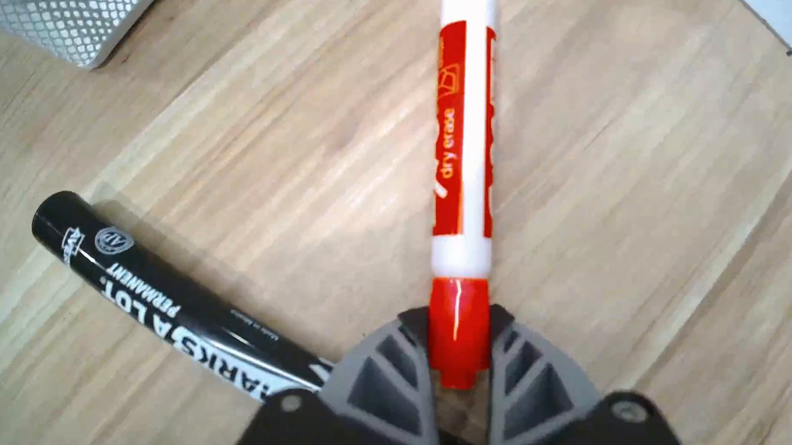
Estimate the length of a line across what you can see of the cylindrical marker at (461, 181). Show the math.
Physical span ~ 1.6 cm
Edges: (434, 181), (492, 182)
Span in the image = sqrt((492 - 434)**2 + (182 - 181)**2) = 58 px
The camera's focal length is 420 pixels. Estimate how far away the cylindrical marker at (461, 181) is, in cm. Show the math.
Depth = focal length * physical span / span in the image = 420 * 1.6 / 58 = 11.6 cm
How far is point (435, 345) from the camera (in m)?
0.104
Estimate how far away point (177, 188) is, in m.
0.125
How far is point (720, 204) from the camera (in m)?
0.136
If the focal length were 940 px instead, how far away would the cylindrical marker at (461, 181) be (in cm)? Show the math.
Depth = focal length * physical span / span in the image = 940 * 1.6 / 58 = 25.9 cm
